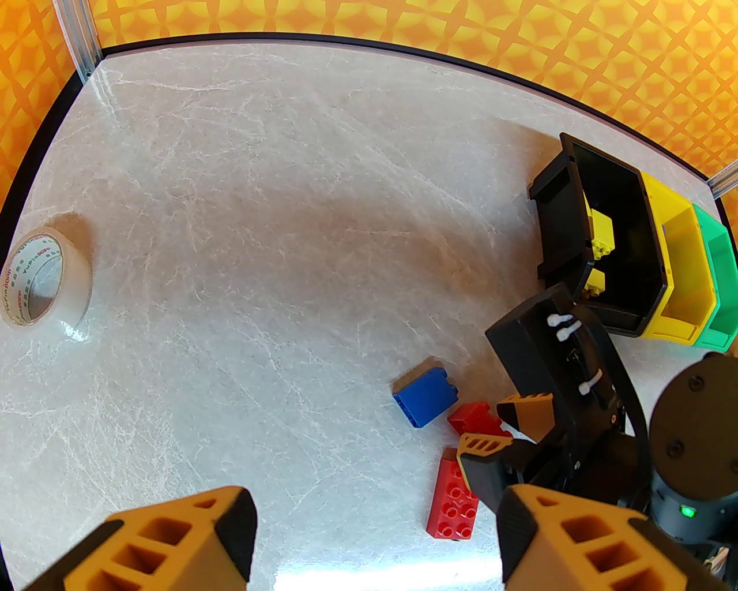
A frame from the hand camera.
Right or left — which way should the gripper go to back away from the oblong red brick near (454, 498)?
Left
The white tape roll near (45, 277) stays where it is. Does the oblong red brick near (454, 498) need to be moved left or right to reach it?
Left
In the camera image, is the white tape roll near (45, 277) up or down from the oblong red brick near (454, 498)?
Up
